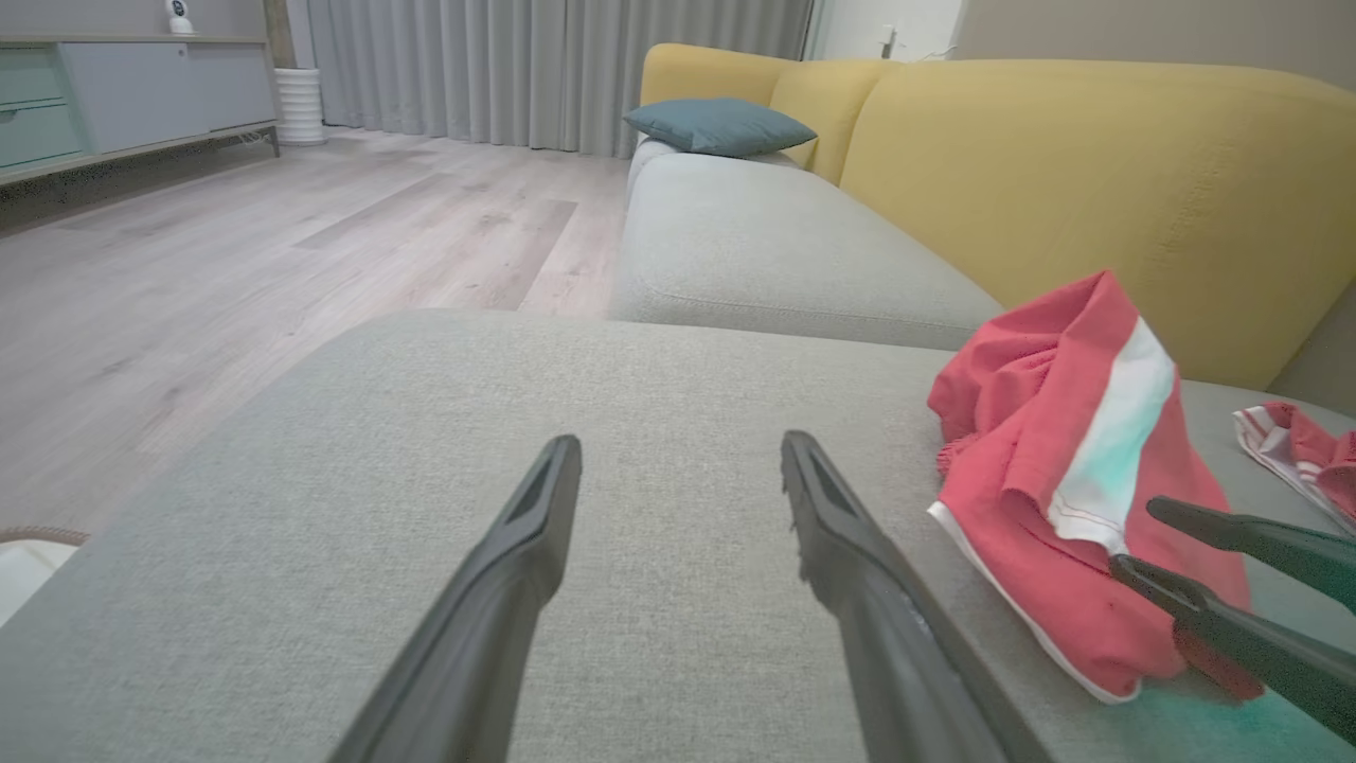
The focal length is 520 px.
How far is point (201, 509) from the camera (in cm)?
24.5
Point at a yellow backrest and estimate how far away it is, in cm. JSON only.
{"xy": [1056, 167], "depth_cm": 71.7}
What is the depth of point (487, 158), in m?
2.90
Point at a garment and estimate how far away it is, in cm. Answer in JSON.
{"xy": [1056, 393], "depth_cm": 23.4}
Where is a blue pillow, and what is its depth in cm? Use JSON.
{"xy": [703, 125], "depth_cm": 156.0}
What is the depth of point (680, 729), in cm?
18.2
